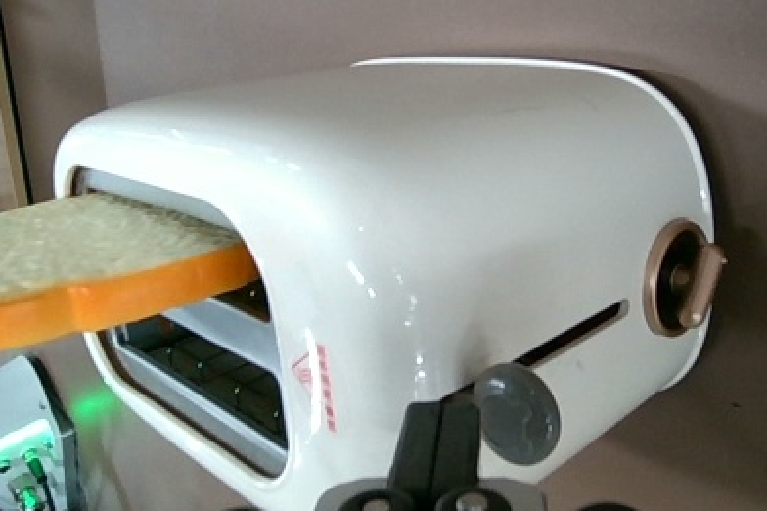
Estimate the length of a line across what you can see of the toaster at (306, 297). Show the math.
True size ~ 25.7 cm
Edge pixels: (86, 342), (711, 216)
Size in the image = sqrt((711 - 86)**2 + (342 - 216)**2) = 638 px
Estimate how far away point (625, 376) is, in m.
0.24
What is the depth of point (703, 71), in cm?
28.0
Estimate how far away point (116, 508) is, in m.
0.92
